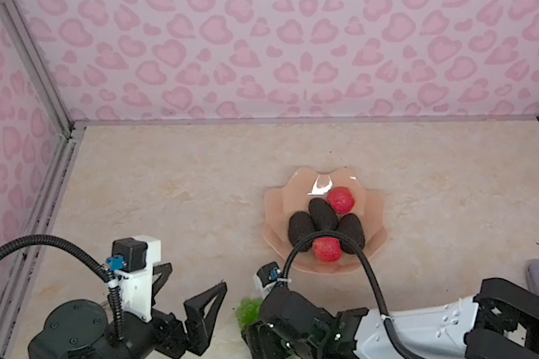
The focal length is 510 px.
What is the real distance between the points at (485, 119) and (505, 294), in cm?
82.5
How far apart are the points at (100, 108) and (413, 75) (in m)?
0.758
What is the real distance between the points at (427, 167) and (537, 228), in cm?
25.6
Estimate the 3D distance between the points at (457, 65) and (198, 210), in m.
0.665
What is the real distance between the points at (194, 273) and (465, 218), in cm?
56.4
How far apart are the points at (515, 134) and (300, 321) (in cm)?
80.6
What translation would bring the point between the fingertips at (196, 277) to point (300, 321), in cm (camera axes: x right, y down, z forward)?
13.8, 6.3, 1.3
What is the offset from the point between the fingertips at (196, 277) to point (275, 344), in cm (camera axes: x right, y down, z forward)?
10.3, 13.3, 12.5
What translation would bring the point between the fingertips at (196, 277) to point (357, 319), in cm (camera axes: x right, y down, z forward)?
21.2, 5.5, -0.3
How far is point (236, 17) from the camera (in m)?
1.056
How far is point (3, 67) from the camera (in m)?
1.026
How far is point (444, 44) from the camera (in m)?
1.108
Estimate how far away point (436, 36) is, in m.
1.092
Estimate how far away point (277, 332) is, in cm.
70.2
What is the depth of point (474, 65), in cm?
115.0
